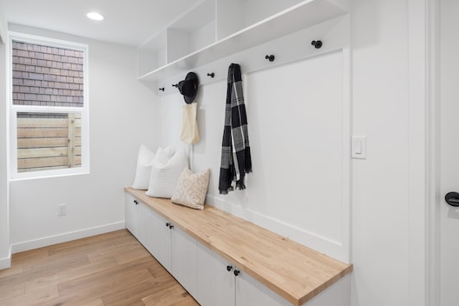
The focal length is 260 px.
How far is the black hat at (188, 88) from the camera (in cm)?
270.7
